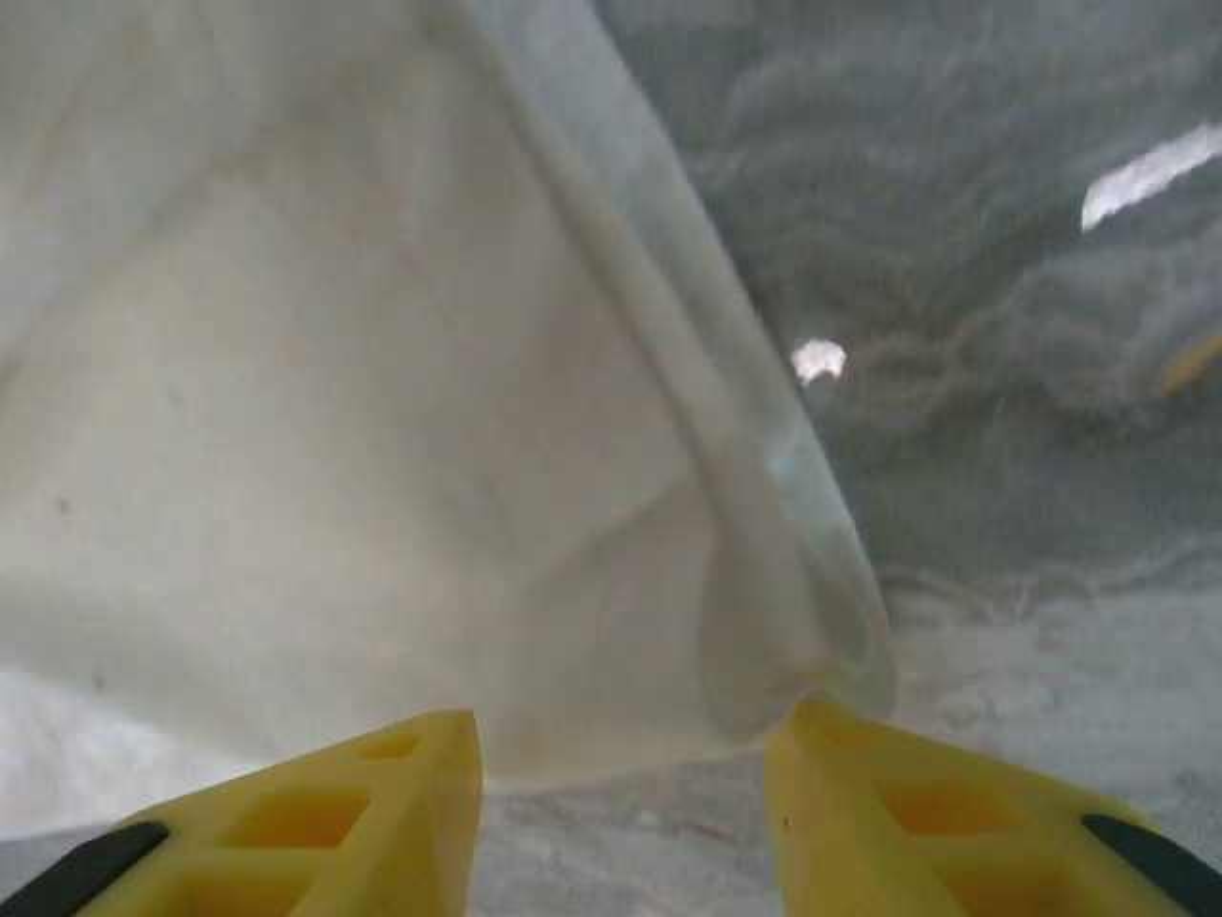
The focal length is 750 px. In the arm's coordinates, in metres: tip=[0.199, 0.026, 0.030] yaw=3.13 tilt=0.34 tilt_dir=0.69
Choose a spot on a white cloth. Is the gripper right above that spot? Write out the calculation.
White cloth: at (375, 440)
Where the gripper would land: (652, 633)
Gap right in the picture ≈ -0.039 m
Gap up in the picture ≈ 0.026 m
Picture right, in the arm's axes = (cos(yaw), sin(yaw)) = (cos(3.13), sin(3.13)) = (-1.000, 0.012)
Picture up, in the arm's axes = (-sin(yaw), cos(yaw)) = (-0.012, -1.000)
Move = gap right · picture right + gap up · picture up = -0.039 · (-1.000, 0.012) + 0.026 · (-0.012, -1.000) = (0.039, -0.026) m
Goal = tip + move = (0.199, 0.026) + (0.039, -0.026) = (0.238, 0.000) m
Distance to move = √(0.039² + (-0.026)²) = 0.047 m
Lined up (within 0.02 m)? 0.047 ≥ 0.02, so no
